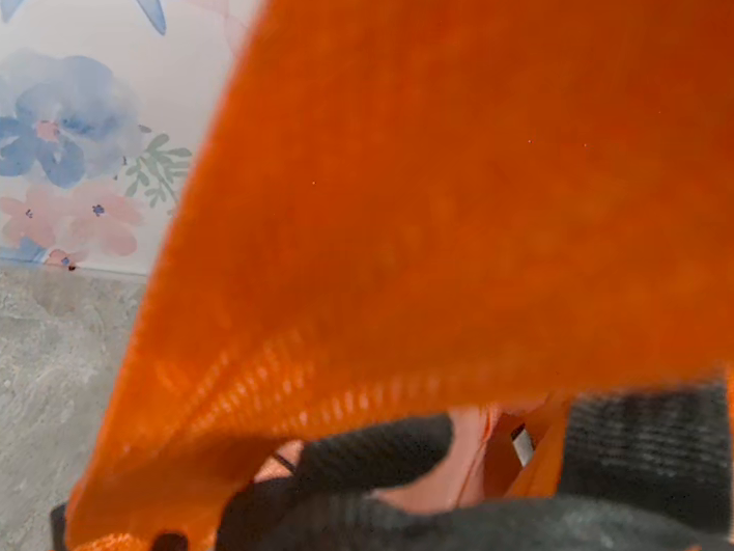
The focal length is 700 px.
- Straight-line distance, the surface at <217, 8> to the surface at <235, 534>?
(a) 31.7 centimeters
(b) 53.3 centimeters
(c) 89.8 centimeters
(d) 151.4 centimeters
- (b) 53.3 centimeters
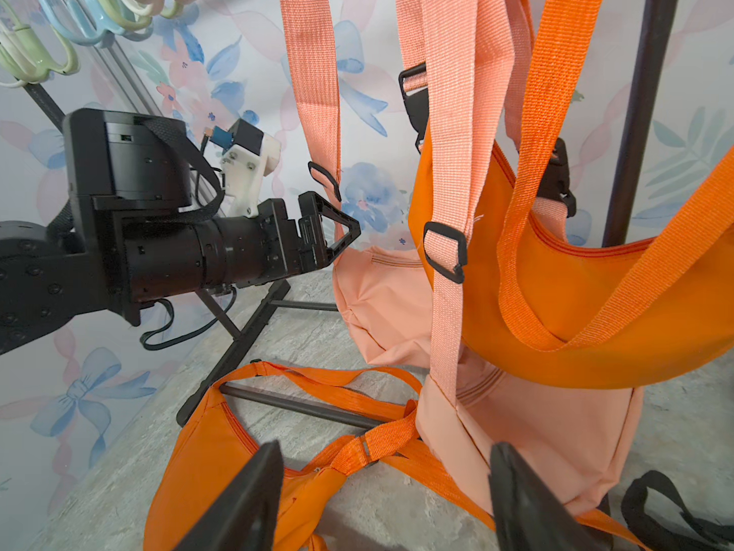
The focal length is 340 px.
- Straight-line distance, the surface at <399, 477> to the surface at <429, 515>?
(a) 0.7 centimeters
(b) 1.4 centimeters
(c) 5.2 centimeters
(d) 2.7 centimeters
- (c) 5.2 centimeters
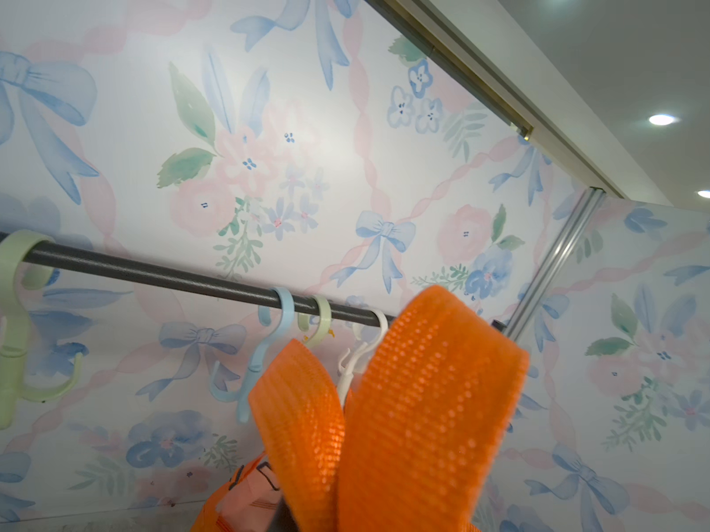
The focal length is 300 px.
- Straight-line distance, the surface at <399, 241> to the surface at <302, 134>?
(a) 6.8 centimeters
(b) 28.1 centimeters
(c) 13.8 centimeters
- (b) 28.1 centimeters
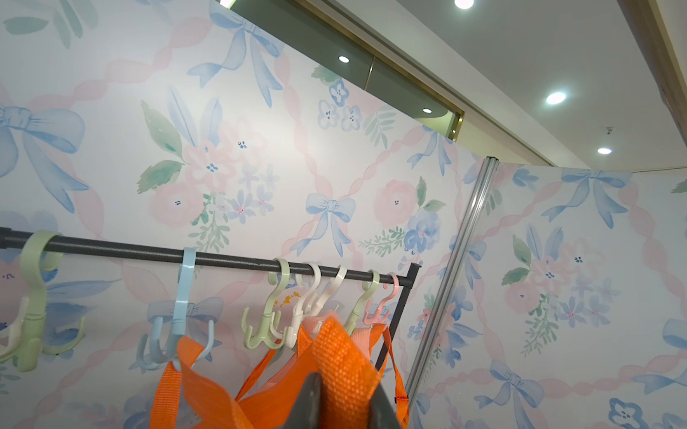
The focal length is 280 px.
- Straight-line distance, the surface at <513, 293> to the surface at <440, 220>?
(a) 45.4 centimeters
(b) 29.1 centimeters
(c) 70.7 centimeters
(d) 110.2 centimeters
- (b) 29.1 centimeters
